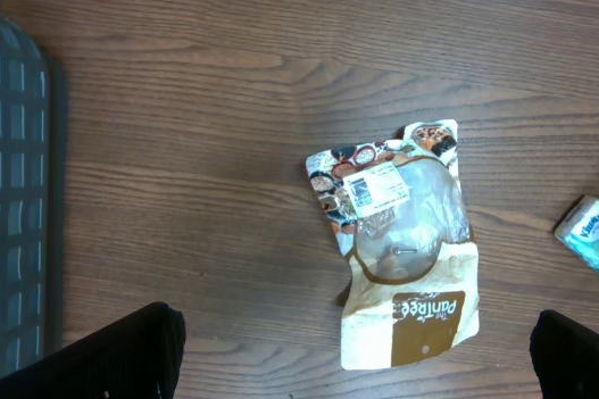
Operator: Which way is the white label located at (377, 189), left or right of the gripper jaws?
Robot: Right.
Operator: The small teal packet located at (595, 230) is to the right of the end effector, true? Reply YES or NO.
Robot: YES.
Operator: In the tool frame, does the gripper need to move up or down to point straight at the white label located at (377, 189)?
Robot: Down.
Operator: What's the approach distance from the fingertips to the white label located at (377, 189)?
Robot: 22 centimeters.
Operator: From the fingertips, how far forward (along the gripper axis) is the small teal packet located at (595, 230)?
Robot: 23 centimeters.
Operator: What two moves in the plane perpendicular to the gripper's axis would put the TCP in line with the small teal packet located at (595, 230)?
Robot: Right: 23 centimeters, down: 11 centimeters.
